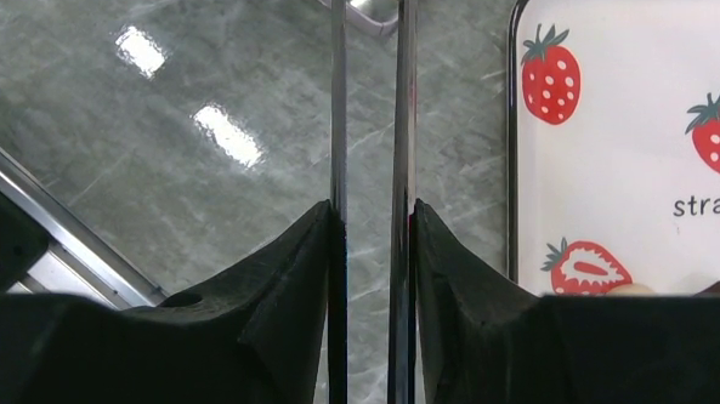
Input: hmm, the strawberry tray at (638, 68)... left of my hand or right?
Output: right
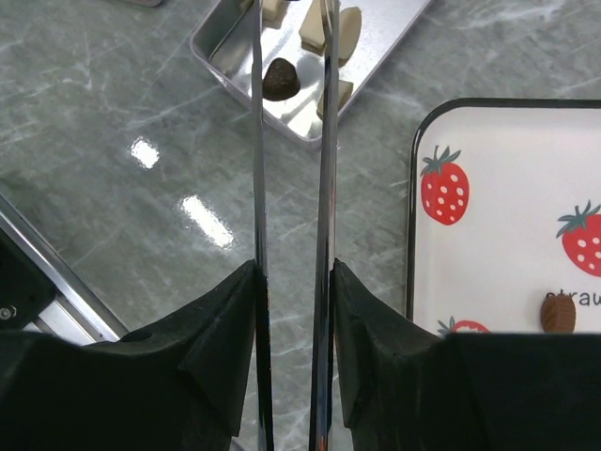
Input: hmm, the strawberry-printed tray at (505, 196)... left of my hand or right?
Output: right
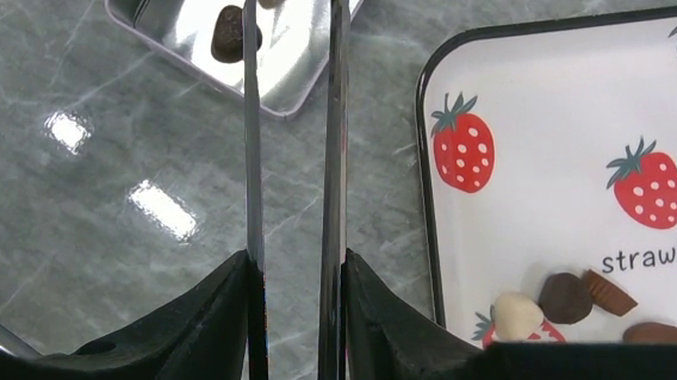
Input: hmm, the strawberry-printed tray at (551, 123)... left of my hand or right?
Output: right
